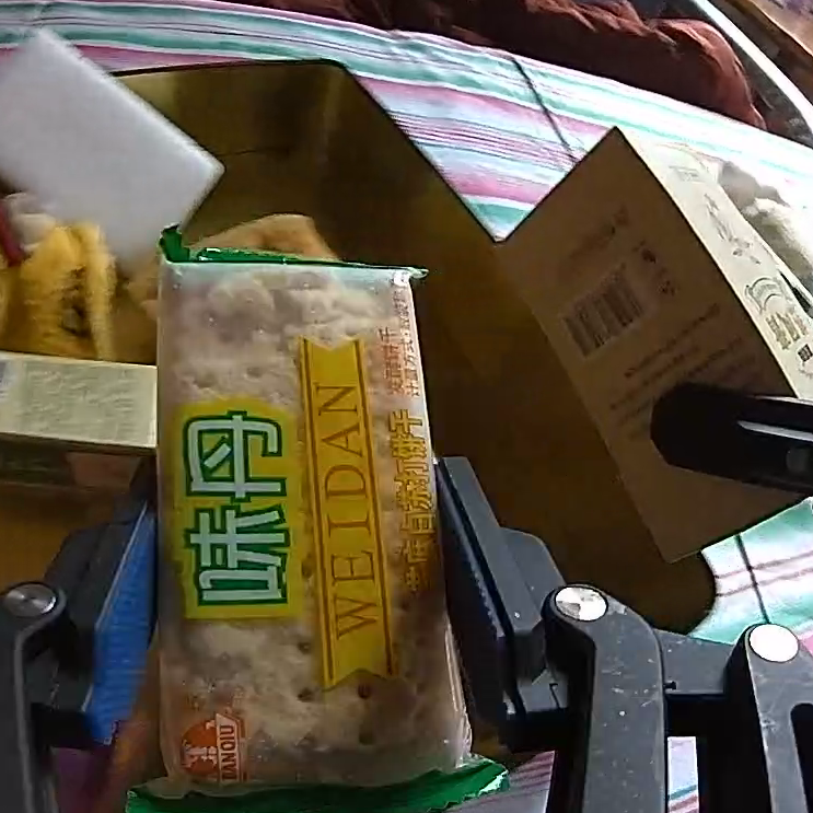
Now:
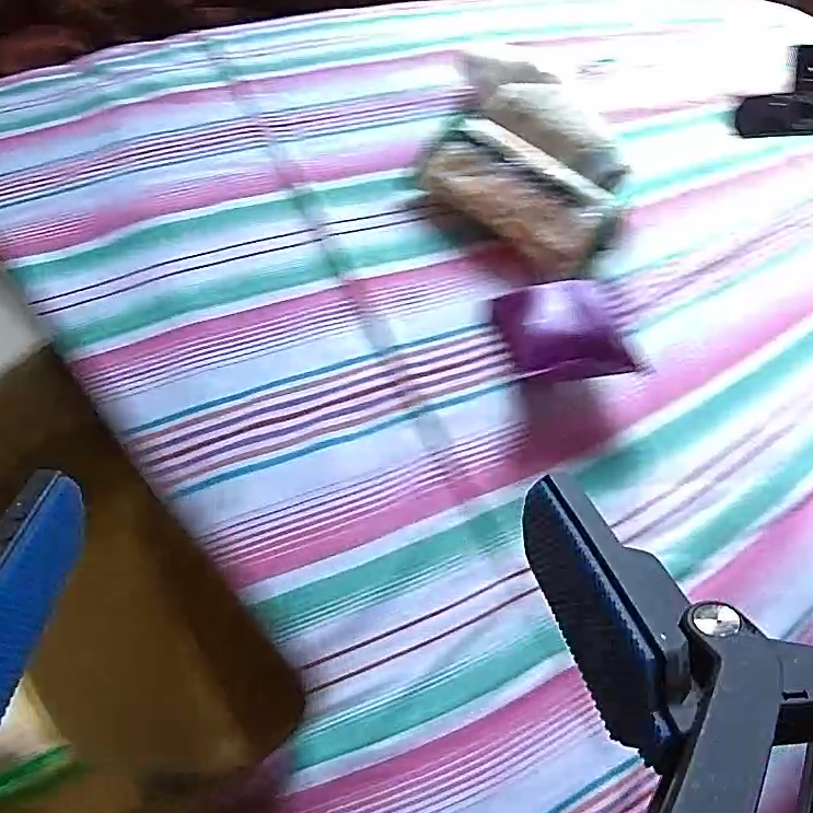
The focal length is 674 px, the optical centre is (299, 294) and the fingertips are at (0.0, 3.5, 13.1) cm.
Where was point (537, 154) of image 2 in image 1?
[784, 263]
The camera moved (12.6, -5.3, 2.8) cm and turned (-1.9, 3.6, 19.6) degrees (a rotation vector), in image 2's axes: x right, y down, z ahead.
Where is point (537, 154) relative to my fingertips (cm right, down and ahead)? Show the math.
Match in image 1: (784, 263)
Lens distortion: too large to triangulate
Depth ≈ 31.6 cm
Right of the camera ≈ 11.9 cm
Down from the camera ≈ -7.0 cm
Offset = (right, down, depth) - fingertips = (11.9, -7.0, 31.6) - (0.0, 3.5, 13.1) = (11.9, -10.5, 18.5) cm
Between the fingers? no
